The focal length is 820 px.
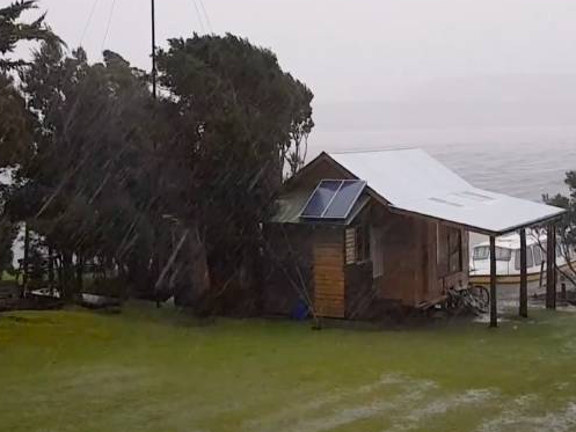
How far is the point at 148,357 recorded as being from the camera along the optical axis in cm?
1434

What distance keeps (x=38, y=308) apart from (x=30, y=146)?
4.42 meters

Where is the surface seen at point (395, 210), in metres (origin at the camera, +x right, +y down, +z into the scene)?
(2.49, -0.13, 18.89)

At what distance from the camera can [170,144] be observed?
1990 cm

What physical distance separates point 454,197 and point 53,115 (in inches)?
430

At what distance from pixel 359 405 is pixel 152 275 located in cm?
1337

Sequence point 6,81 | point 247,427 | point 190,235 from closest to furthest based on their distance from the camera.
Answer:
point 247,427 → point 6,81 → point 190,235

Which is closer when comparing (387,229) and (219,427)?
(219,427)

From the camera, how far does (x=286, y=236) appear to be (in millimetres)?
20002

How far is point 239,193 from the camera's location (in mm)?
19684

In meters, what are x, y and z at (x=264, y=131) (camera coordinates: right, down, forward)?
(-0.55, -2.05, 20.05)

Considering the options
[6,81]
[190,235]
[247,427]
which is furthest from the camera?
[190,235]

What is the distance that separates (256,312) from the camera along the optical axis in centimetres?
2058

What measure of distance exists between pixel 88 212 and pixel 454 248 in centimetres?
1003

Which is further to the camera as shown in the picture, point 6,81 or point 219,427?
point 6,81

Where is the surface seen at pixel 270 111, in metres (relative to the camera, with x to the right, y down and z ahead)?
(-0.43, -2.64, 20.89)

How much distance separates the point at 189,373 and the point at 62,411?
291 cm

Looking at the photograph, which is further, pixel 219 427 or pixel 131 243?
pixel 131 243

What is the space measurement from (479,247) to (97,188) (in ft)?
60.3

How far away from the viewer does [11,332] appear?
16107mm

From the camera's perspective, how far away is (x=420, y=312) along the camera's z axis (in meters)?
20.5

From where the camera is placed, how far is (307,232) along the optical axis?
19.7 metres

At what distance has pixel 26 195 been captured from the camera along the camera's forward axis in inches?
835
